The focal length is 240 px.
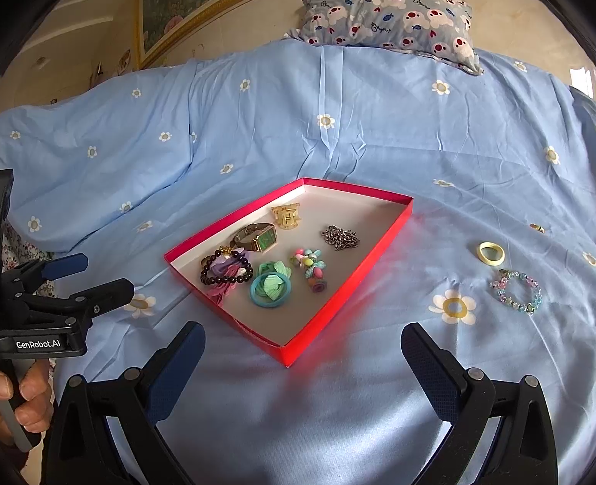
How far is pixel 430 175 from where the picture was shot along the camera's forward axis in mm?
418

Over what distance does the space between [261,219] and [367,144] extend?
1.095 feet

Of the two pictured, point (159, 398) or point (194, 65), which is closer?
point (159, 398)

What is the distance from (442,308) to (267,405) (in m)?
0.163

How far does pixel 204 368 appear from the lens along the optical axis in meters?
0.154

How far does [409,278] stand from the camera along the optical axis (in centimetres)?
21.4

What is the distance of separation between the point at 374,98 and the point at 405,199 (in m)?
0.355

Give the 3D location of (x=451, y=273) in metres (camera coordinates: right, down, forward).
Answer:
(0.160, 0.030, 0.207)

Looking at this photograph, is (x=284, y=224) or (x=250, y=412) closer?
(x=250, y=412)

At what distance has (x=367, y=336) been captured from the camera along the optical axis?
16.1 centimetres

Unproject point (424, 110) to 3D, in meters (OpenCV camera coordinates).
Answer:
(0.303, -0.327, 0.451)

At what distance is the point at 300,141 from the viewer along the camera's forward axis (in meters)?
0.582

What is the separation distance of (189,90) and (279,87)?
47.8 centimetres

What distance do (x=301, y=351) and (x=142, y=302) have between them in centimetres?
19.8

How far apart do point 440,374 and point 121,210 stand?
2.643ft

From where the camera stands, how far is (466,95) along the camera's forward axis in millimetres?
386

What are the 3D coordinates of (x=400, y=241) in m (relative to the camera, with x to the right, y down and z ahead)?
(0.126, -0.002, 0.271)

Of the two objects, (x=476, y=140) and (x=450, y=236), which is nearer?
(x=450, y=236)

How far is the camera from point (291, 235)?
317 mm

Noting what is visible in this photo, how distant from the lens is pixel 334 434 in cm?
9.8

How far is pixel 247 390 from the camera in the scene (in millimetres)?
135

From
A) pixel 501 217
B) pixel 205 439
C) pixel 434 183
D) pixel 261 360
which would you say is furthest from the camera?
pixel 434 183

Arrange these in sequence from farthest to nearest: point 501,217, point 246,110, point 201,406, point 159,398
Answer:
point 246,110 → point 501,217 → point 201,406 → point 159,398
